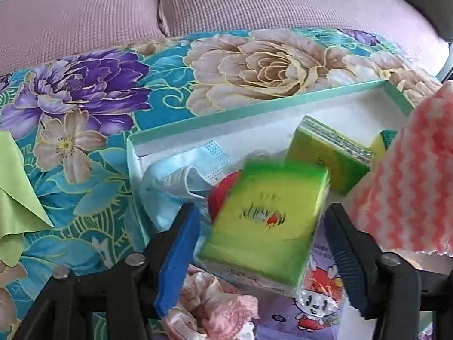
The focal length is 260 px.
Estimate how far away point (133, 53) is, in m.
0.294
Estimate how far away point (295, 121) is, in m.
0.257
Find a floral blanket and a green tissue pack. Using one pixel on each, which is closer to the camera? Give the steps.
Floral blanket: pixel (71, 112), depth ≈ 22.6 cm
Green tissue pack: pixel (260, 242), depth ≈ 10.1 cm
Comparison: 10.1 < 22.6
Closer: green tissue pack
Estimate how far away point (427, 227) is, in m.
0.143
